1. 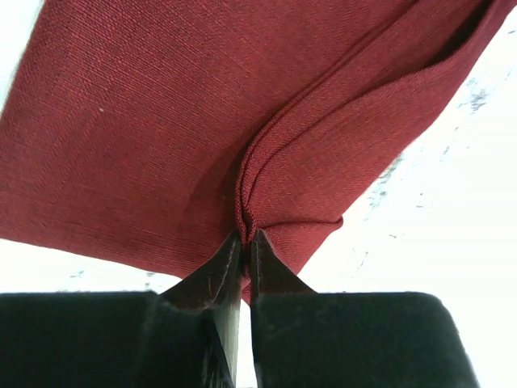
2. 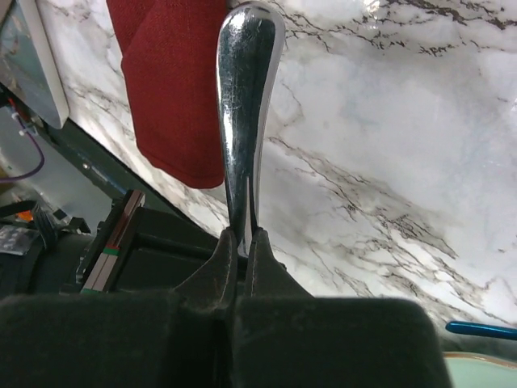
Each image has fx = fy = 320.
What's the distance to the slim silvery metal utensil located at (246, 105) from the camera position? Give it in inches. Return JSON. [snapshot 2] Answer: {"answer_in": 4.0}
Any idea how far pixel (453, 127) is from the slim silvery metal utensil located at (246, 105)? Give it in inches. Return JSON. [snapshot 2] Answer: {"answer_in": 4.0}
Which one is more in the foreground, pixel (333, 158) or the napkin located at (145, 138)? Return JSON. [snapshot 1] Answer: {"answer": "napkin located at (145, 138)"}
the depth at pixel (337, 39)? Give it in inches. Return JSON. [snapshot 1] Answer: {"answer_in": 6.0}
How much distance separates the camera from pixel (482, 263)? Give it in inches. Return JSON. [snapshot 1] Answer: {"answer_in": 14.3}
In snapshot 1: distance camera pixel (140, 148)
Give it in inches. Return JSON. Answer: {"answer_in": 5.4}
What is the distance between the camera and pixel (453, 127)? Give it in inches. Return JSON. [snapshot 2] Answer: {"answer_in": 5.6}
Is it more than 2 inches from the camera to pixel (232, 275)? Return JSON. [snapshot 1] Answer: {"answer": true}
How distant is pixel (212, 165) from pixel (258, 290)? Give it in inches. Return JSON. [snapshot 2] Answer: {"answer_in": 6.7}
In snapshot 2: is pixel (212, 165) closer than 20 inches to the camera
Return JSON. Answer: {"answer": true}
